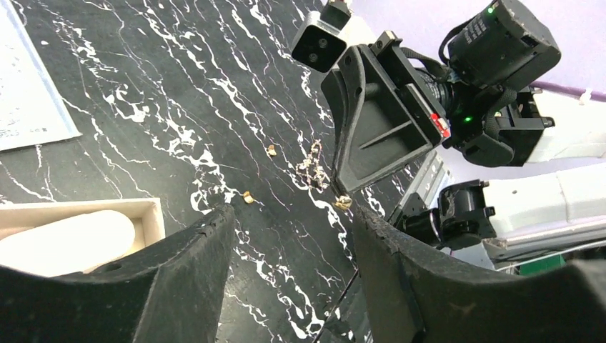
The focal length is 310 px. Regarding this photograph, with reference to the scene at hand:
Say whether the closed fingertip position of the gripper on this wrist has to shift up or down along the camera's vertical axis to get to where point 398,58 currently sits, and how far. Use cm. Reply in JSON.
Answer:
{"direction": "up", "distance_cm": 10.7}

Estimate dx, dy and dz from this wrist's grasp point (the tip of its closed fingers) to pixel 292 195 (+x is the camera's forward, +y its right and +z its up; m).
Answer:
(0.266, -0.004, -0.010)

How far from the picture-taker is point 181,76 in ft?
1.234

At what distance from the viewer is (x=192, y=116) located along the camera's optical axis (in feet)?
1.196

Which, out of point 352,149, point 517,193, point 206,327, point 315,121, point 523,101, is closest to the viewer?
point 206,327

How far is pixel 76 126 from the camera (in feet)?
0.923

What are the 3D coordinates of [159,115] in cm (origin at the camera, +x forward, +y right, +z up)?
(33.8, -15.2, 6.5)

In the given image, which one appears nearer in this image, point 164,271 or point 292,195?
point 164,271

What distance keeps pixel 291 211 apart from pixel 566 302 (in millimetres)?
374

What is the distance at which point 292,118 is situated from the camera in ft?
1.561

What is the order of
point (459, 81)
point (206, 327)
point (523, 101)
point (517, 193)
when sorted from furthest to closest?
point (517, 193), point (523, 101), point (459, 81), point (206, 327)

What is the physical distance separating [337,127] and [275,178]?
0.594 feet

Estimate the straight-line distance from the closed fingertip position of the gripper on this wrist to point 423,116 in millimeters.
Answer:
133

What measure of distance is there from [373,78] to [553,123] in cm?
19.2

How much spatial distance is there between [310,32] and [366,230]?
0.209 metres

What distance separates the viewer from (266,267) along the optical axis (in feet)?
1.146

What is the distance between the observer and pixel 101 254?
18.4cm

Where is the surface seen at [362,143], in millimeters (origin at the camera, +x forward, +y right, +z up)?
(215, 45, 21)

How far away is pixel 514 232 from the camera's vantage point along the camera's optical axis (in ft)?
2.249

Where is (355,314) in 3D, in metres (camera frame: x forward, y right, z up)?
(0.408, 0.077, -0.185)

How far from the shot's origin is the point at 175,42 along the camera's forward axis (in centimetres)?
39.0

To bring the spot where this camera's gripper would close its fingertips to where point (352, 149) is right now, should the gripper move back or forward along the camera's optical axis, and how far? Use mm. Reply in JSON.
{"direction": "forward", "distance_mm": 60}

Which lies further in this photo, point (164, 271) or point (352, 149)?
point (352, 149)

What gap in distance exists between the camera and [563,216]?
15.40 inches

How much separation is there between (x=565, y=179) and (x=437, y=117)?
292 millimetres

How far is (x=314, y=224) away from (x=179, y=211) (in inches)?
7.17

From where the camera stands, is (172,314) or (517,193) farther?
(517,193)
